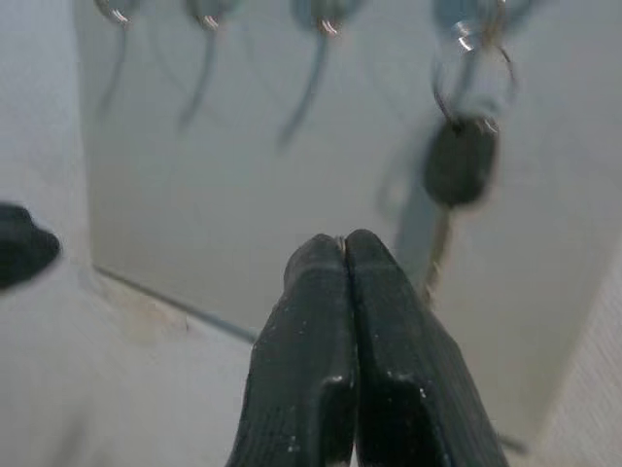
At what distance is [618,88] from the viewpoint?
0.13 meters

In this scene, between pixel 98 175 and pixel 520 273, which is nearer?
pixel 520 273

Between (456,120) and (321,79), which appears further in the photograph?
(321,79)

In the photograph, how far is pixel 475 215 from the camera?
15.9 cm

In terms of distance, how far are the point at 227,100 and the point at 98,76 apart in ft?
0.32

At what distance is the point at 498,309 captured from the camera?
0.547ft

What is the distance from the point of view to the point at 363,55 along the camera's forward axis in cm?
16.4

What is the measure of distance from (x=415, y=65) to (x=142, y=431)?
34.7 centimetres

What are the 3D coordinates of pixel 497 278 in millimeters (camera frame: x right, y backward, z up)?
(77, -163, -21)

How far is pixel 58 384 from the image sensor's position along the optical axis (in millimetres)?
374

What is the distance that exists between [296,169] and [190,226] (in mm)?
83

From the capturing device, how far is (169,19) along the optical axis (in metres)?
0.20

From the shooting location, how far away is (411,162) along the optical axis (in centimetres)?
16.7

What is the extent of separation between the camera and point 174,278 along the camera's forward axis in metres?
0.26

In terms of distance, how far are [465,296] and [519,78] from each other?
0.09m

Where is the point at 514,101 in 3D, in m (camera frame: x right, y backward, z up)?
(0.074, -0.142, 0.046)

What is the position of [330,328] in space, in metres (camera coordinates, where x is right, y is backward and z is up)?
(0.003, -0.063, -0.016)

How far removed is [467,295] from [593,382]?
0.06 meters

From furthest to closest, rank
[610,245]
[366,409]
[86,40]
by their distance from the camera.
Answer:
1. [86,40]
2. [610,245]
3. [366,409]

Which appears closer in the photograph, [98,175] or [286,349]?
[286,349]

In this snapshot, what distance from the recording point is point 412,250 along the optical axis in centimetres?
17.6

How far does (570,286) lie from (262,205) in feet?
0.47

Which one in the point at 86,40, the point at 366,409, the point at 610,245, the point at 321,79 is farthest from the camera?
the point at 86,40
